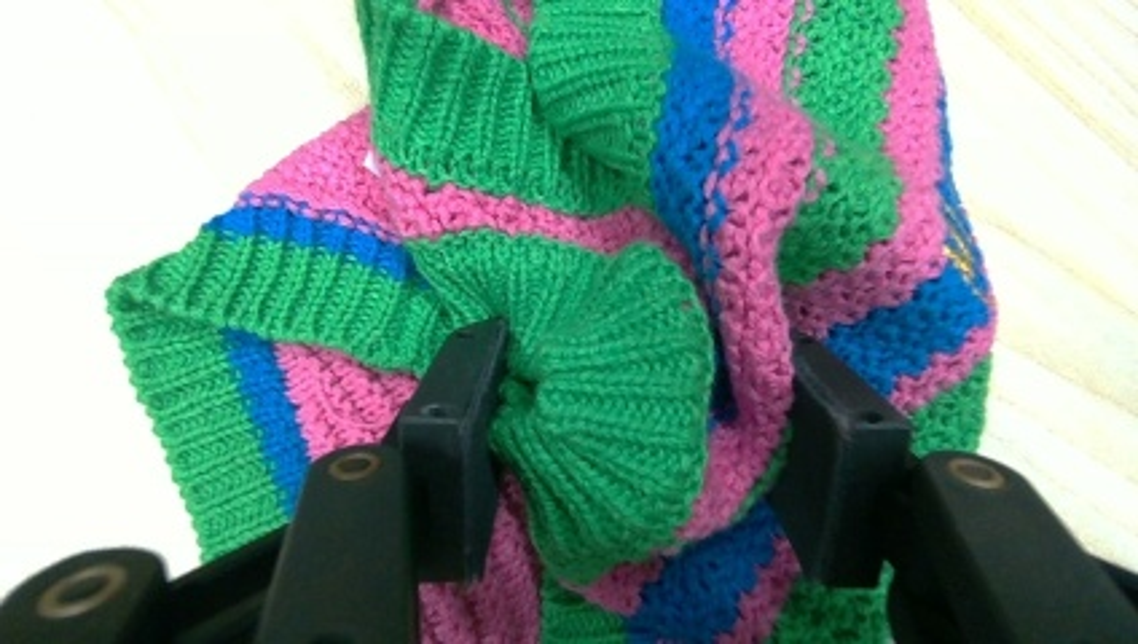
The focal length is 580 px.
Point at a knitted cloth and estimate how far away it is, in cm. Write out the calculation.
Position in the image: (637, 175)
Edges: (114, 322), (991, 322)
Span in pixels = 991 - 114 = 877 px
Actual span: about 12.8 cm
Depth = focal length * actual span / span in pixels = 580 * 12.8 / 877 = 8.5 cm
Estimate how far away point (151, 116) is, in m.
0.115
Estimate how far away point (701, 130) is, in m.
0.076
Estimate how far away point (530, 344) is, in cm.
8.8
